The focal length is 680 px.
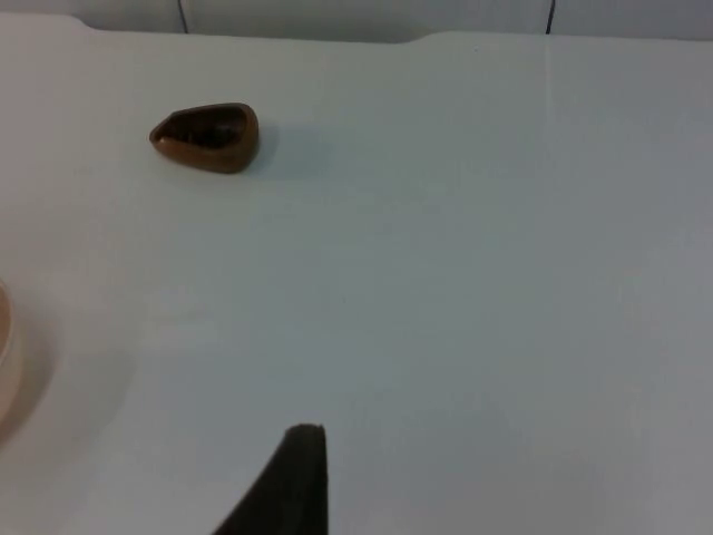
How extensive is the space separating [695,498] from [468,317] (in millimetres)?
176

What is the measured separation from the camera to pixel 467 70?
67.9 centimetres

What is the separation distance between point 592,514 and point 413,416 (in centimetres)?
11.6

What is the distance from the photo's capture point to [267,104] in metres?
0.65

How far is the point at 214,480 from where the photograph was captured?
0.41 metres

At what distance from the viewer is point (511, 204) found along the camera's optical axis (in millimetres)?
553

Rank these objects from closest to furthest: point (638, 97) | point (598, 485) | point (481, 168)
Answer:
point (598, 485) → point (481, 168) → point (638, 97)

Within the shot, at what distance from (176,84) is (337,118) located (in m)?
0.17

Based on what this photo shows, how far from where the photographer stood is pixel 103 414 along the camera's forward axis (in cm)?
44.1

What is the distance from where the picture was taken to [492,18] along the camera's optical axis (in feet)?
2.33

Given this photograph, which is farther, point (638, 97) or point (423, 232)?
point (638, 97)

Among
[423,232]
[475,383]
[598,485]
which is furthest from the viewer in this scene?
[423,232]

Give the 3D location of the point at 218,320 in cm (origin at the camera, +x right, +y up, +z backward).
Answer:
(-9.8, -2.4, -48.7)

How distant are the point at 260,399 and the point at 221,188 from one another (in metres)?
0.21

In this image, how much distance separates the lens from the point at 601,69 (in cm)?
67.0

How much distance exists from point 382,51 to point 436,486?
1.554 ft

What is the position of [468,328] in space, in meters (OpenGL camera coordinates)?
(0.079, -0.029, -0.474)

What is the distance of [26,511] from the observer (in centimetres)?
40.1

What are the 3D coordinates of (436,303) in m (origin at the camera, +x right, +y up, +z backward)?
(0.058, -0.012, -0.489)

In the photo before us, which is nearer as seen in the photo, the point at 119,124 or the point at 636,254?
the point at 636,254

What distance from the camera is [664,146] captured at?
0.59 m

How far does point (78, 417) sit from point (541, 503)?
29.2 cm

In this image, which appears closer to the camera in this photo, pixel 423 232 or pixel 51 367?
pixel 51 367
